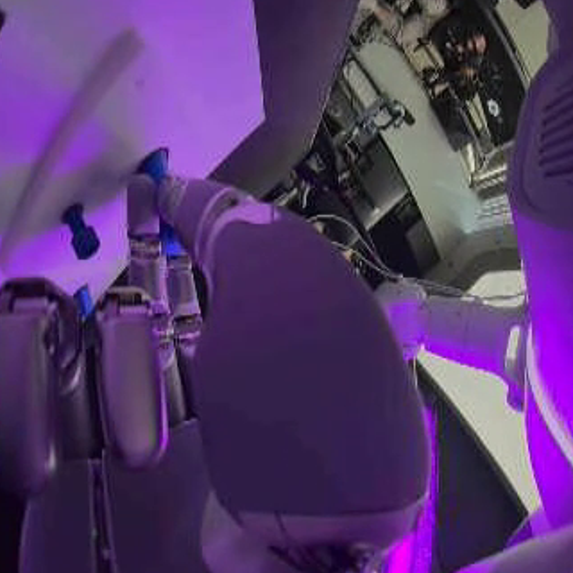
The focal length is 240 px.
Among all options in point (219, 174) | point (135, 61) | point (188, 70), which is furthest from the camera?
point (219, 174)

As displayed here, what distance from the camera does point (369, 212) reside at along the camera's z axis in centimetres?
141.4

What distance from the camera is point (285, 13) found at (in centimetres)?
10.6

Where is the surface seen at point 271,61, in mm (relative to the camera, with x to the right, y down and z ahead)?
(-4, -123, 139)

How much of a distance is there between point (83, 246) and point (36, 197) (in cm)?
2.9

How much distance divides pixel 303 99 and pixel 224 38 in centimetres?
18.5

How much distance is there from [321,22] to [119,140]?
6.20 inches

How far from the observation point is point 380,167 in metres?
1.405

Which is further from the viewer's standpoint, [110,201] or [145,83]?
[110,201]

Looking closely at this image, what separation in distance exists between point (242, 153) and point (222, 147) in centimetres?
5.4

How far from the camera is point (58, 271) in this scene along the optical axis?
4.16 inches

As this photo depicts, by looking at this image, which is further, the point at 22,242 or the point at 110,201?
the point at 110,201

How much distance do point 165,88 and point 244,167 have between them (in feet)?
0.689

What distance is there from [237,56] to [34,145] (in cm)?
10.7

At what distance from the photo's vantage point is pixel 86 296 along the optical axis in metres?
0.150

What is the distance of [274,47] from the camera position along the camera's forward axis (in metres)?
0.127

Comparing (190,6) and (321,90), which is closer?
(190,6)

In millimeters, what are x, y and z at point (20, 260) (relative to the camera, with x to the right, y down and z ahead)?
(-128, -9, 69)

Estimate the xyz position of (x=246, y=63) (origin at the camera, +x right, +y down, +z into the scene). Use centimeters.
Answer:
(-1.8, -10.6, 11.8)

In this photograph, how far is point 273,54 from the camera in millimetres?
133

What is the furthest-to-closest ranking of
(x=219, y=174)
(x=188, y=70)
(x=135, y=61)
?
(x=219, y=174), (x=188, y=70), (x=135, y=61)

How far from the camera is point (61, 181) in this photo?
0.215ft

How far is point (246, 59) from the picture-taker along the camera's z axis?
0.380ft
